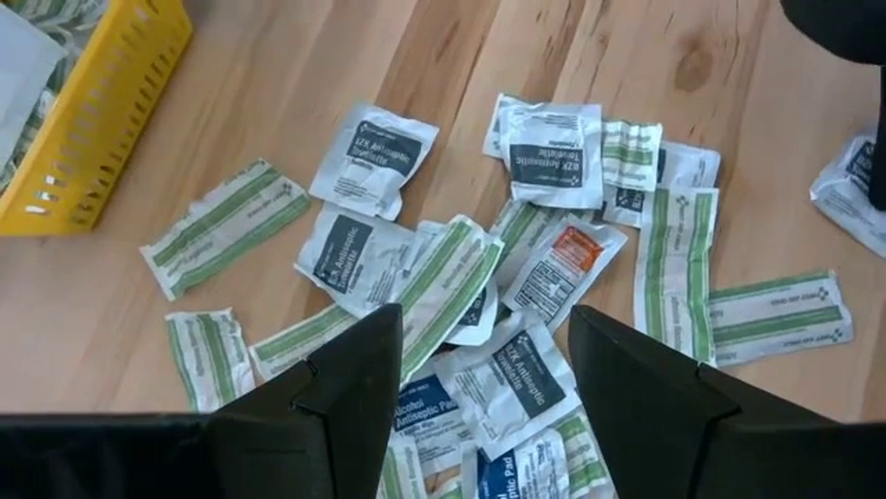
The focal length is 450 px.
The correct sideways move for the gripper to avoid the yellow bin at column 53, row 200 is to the right.
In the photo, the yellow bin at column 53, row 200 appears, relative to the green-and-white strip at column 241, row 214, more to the left.
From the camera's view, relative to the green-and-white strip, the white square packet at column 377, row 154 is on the right.
